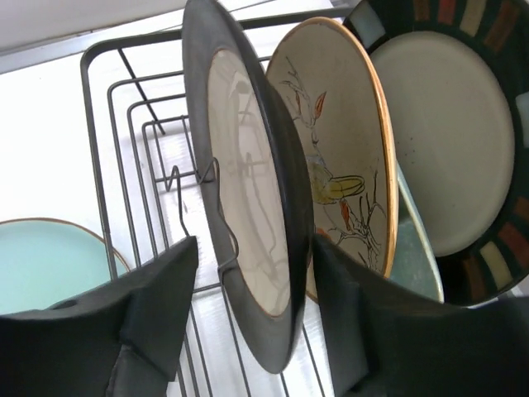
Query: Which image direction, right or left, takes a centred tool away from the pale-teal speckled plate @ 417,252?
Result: Left.
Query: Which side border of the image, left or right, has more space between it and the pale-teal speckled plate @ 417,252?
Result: Left.
